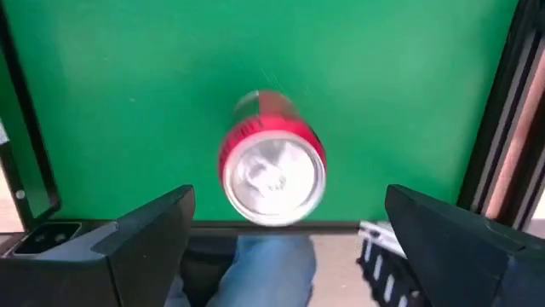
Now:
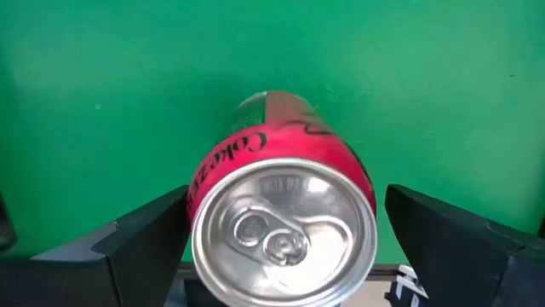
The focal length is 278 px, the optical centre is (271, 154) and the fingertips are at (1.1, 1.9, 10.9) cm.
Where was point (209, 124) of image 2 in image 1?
[212, 110]
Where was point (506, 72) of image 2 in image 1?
[436, 76]
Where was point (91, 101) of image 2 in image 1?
[121, 91]
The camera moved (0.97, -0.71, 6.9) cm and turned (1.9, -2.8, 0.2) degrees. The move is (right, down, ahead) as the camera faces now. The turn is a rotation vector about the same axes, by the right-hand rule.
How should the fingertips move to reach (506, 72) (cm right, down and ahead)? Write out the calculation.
Same point in image 1: (436, 76)
Lens distortion: small
Without the rotation = (436, 76) rotated by (-1.9, 2.8, -0.2) degrees = (453, 83)
Disparity in x = 453 − 506 = -53 px
Pixels from centre = 453 − 271 = 182 px
Depth = (focal length × move right − pixels from centre × move ahead) / disparity = (278 × 0.97 − 182 × 6.9) / (-53) = (269.66 − 1255.8) / (-53) = -986.14 / (-53) = 18.6 cm
Right of the camera ≈ 16.0 cm
Down from the camera ≈ -5.6 cm
Offset = (right, down, depth) − fingertips = (16.0, -5.6, 18.6) − (1.1, 1.9, 10.9) = (14.9, -7.5, 7.7) cm
Between the fingers? no
